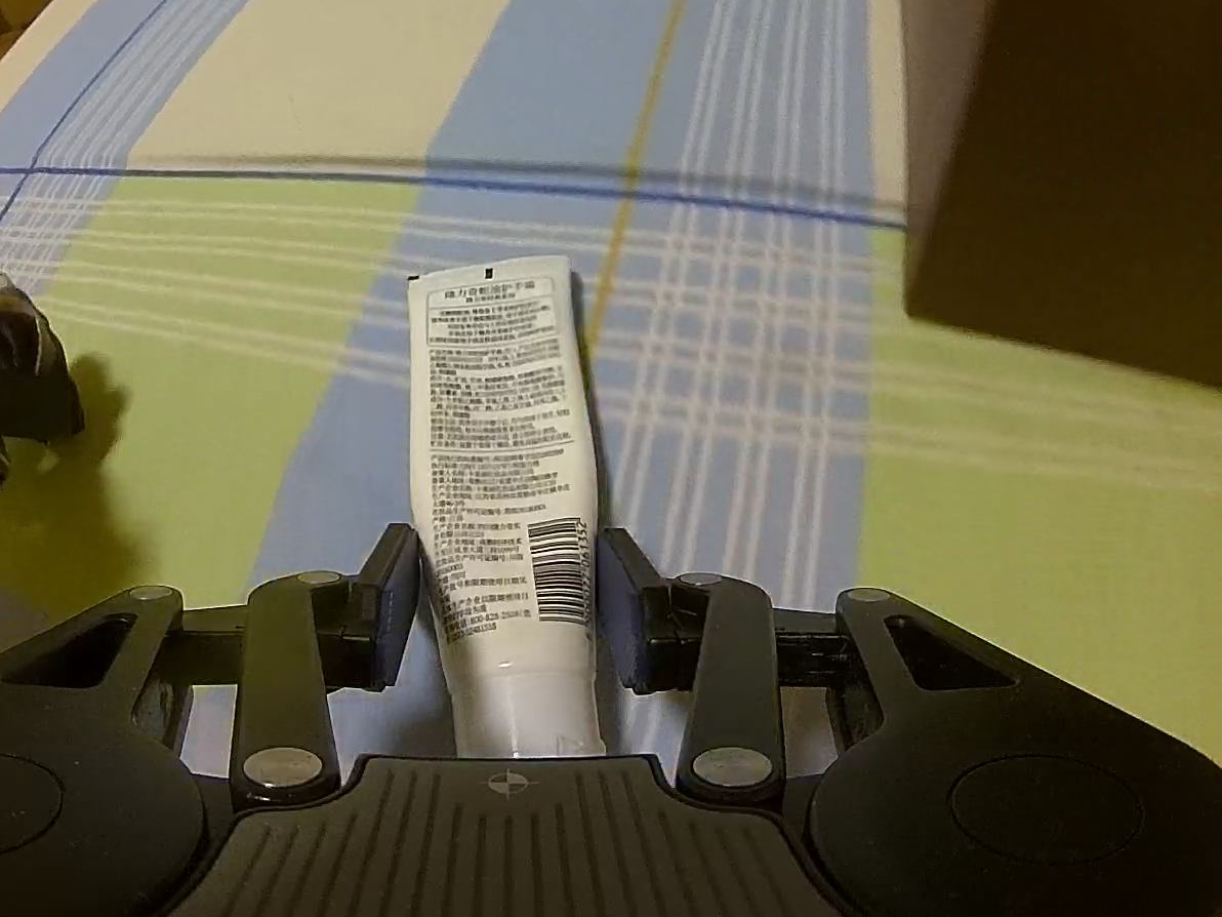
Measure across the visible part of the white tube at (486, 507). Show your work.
Physical size ≈ 3.7 cm
Endpoints: (411, 510), (599, 505)
Apparent size = √((599 − 411)² + (510 − 505)²) = 188 px
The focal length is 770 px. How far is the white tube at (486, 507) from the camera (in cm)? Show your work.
Distance = focal length × physical size / apparent size = 770 × 3.7 / 188 = 15.2 cm
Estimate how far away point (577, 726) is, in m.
0.123
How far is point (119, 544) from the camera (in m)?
0.199
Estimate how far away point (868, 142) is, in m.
0.222
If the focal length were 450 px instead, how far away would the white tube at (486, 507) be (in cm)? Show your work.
Distance = focal length × physical size / apparent size = 450 × 3.7 / 188 = 8.9 cm
